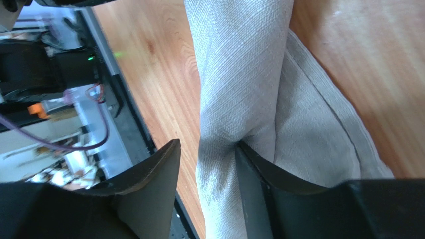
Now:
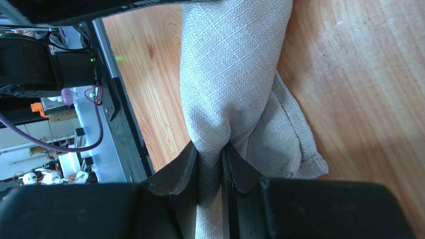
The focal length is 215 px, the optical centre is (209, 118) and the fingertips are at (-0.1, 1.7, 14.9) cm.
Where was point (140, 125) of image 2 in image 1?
[145, 120]
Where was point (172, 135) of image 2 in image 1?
[178, 128]
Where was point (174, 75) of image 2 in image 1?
[177, 69]
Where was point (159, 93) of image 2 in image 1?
[162, 88]
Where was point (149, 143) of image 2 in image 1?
[156, 136]
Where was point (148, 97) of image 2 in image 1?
[152, 92]
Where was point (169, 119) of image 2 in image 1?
[175, 112]
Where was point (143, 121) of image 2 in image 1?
[148, 116]
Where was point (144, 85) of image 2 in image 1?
[147, 80]
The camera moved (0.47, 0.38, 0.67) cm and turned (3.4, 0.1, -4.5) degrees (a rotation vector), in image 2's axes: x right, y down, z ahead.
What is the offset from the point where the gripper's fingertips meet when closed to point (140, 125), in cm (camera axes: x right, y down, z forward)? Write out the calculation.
Same point in image 1: (145, 120)
Lens distortion: small
With the camera's turn undone = (145, 120) rotated by (-3.4, -0.1, 4.5) degrees = (144, 128)
Shift in x = 144 - 140 = 4 px, too small to triangulate
Depth: about 31.1 cm
Right of the camera = (x - centre x) * depth / focal length = (140 - 209) * 31.1 / 215 = -10.0 cm
Down from the camera = (y - centre y) * depth / focal length = (125 - 118) * 31.1 / 215 = 1.0 cm
Offset = (right, down, depth) - fingertips = (-10.0, 1.0, 31.1) - (-0.1, 1.7, 14.9) = (-9.9, -0.7, 16.2) cm
Is that point where the fingertips would close? no
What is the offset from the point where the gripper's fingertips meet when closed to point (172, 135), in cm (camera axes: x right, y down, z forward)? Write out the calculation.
Same point in image 1: (178, 128)
Lens distortion: small
With the camera's turn undone = (178, 128) rotated by (-3.4, -0.1, 4.5) degrees = (176, 138)
Shift in x = 176 - 172 = 4 px, too small to triangulate
Depth: about 23.8 cm
Right of the camera = (x - centre x) * depth / focal length = (172 - 209) * 23.8 / 215 = -4.1 cm
Down from the camera = (y - centre y) * depth / focal length = (135 - 118) * 23.8 / 215 = 1.9 cm
Offset = (right, down, depth) - fingertips = (-4.1, 1.9, 23.8) - (-0.1, 1.7, 14.9) = (-4.0, 0.2, 8.9) cm
Is that point where the fingertips would close? no
